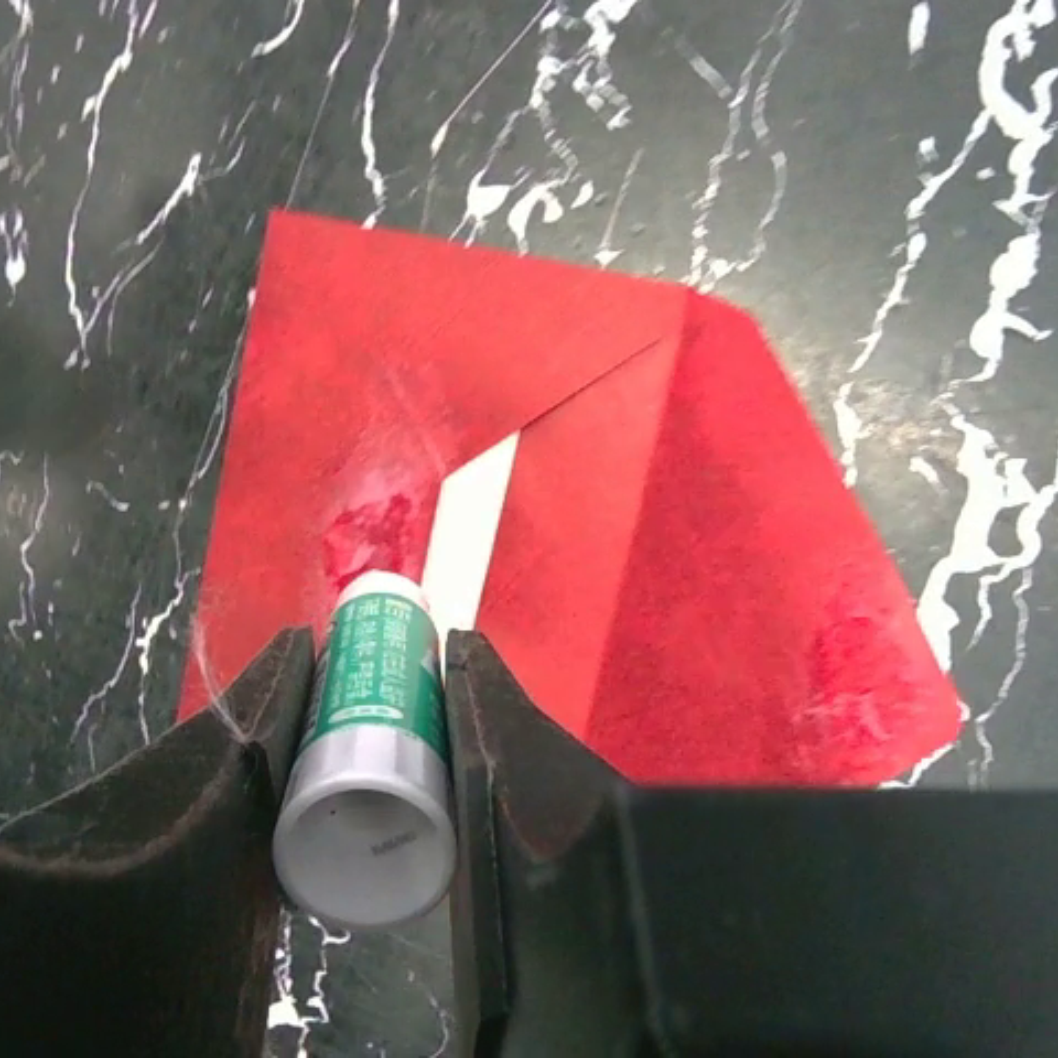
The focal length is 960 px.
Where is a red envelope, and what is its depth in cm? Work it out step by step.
Position in the image: (697, 607)
Edge pixels: (225, 462), (900, 582)
Apparent size = sqrt((900 - 225)^2 + (582 - 462)^2) = 686 px
Physical size: about 16.8 cm
Depth = focal length * physical size / apparent size = 960 * 16.8 / 686 = 23.5 cm
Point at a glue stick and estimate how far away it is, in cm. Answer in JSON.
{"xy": [366, 821], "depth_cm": 10.4}
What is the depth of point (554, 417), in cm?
24.4
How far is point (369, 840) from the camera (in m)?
0.10
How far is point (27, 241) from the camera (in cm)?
26.2
